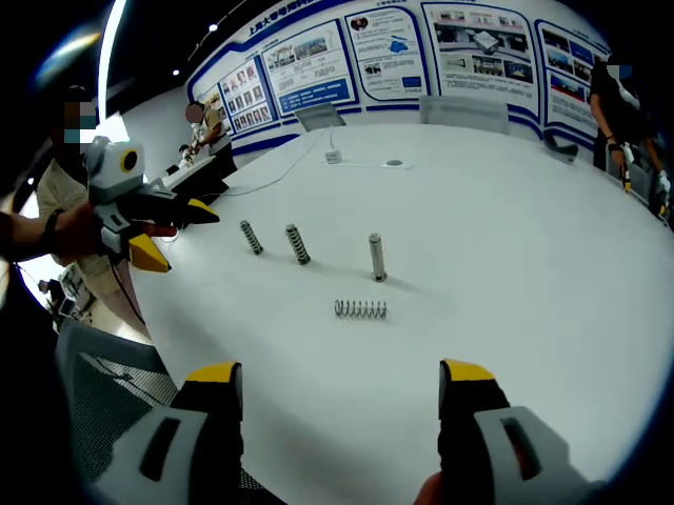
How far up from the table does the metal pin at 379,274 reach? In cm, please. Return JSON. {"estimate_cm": 5.7}
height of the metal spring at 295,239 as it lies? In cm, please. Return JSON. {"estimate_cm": 5.4}
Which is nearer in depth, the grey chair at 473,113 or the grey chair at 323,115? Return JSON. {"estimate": "grey chair at 473,113"}
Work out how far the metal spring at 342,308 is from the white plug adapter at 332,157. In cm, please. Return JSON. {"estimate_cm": 45.3}
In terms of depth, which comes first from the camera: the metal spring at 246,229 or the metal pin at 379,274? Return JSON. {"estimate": "metal pin"}
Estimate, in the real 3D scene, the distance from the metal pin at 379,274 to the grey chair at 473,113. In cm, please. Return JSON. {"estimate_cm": 98.1}
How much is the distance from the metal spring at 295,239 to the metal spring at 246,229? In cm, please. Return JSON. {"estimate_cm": 9.2}
